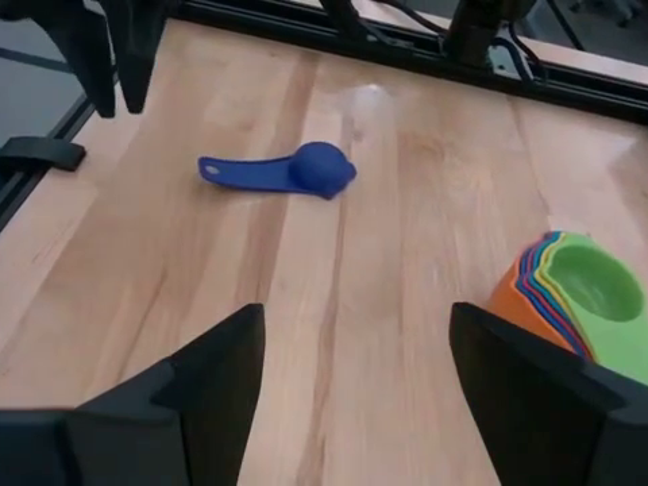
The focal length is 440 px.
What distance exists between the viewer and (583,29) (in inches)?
115.95

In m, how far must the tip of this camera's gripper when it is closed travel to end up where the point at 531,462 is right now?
0.048

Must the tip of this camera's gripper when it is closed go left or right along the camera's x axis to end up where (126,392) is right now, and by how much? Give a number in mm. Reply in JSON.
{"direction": "left", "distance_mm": 36}

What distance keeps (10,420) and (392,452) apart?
0.776 ft

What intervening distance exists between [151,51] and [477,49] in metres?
0.382

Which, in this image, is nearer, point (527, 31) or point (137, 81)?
point (137, 81)

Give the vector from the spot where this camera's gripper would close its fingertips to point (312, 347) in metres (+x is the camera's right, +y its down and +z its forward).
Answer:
(-0.015, 0.045, 0.160)

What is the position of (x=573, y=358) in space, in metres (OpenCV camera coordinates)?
(0.042, 0.020, 0.075)

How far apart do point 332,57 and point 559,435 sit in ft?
1.639

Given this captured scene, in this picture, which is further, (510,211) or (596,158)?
(596,158)

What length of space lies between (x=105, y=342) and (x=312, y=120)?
0.887 ft

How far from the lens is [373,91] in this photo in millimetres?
473

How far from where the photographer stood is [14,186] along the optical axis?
0.304 metres

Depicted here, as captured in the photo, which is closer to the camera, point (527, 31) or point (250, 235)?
point (250, 235)

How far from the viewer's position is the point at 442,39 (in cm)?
53.4

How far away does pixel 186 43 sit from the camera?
465 mm

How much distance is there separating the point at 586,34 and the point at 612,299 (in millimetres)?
3344

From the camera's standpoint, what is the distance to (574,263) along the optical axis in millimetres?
278

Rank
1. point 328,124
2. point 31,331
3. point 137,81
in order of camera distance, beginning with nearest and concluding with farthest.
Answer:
point 31,331
point 137,81
point 328,124

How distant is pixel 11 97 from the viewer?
5.053ft

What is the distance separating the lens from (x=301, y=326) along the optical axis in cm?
27.8

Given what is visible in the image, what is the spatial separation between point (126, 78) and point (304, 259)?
16.2 cm

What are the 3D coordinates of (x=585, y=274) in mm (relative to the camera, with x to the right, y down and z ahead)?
(166, 20, 280)

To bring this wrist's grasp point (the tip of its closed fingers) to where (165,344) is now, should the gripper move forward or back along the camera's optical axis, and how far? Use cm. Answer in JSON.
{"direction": "forward", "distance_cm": 14.3}

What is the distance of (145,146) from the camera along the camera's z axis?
35.5 cm

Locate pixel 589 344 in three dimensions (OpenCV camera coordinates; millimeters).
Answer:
(141, 54, 235)

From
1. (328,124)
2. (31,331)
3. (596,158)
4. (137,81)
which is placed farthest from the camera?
(596,158)
